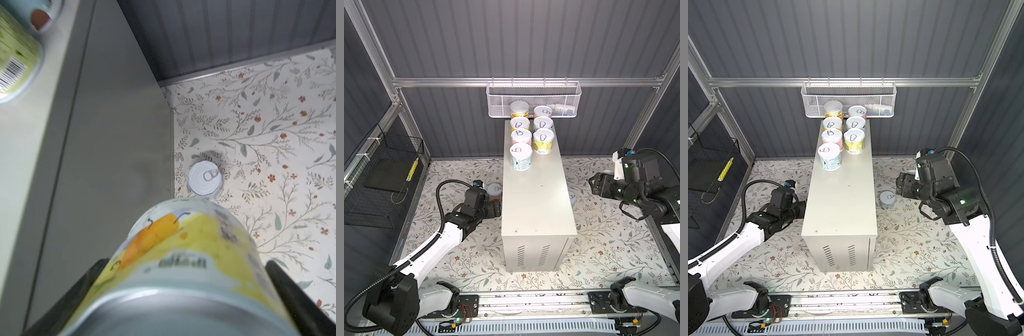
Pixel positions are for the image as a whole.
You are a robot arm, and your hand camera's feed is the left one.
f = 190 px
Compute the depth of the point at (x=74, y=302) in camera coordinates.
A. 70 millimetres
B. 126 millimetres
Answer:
A
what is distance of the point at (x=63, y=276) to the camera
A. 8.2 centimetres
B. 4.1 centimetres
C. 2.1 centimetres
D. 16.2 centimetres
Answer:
D
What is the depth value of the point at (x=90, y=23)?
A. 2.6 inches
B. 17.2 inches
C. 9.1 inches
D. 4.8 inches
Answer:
C
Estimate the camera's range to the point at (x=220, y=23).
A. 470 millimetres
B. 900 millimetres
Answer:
A
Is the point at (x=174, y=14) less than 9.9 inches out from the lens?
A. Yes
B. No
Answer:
B
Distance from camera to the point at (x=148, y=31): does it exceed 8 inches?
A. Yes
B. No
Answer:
A
